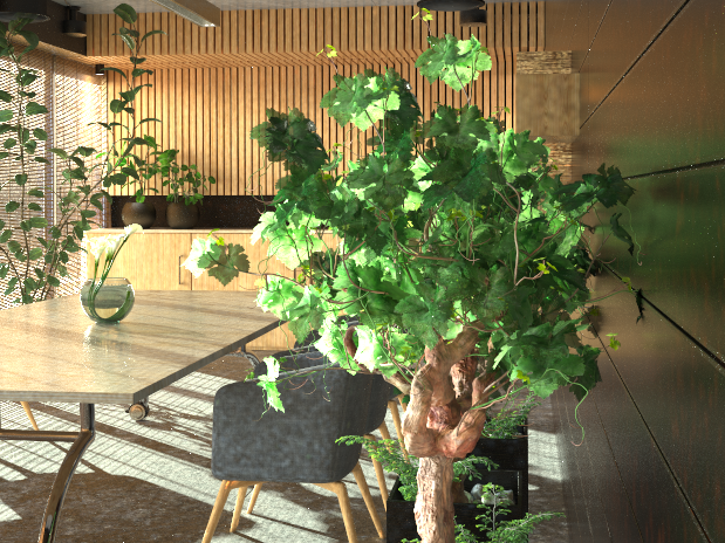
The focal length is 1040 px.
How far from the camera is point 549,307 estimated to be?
5.85 ft

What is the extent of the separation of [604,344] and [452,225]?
0.88 meters

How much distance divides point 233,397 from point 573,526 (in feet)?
5.13

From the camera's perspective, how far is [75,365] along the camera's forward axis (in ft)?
14.2

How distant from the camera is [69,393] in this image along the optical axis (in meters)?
3.74

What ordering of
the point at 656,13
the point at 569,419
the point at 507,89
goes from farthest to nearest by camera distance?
1. the point at 507,89
2. the point at 569,419
3. the point at 656,13

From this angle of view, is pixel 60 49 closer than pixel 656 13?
No

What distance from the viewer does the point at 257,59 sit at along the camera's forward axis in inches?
425

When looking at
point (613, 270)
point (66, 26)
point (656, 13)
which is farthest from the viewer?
point (66, 26)

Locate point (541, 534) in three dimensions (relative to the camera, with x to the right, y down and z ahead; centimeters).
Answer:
(86, 126, 505)

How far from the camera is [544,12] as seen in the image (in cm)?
982

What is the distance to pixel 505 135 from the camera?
1.94 m

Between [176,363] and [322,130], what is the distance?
24.6 ft

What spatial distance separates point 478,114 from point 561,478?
4.42 meters

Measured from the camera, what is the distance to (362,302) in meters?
1.92

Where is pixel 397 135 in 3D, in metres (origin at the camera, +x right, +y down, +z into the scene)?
(0.07, -0.27, 2.04)

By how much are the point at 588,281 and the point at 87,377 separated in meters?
1.94

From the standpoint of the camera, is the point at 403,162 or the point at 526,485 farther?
the point at 526,485

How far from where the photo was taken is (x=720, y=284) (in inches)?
44.6

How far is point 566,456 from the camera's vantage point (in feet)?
17.2

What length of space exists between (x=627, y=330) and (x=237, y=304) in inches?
186

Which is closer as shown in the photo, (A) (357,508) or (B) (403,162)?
(B) (403,162)

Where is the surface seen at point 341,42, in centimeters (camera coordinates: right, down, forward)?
(-21, -226, 1014)
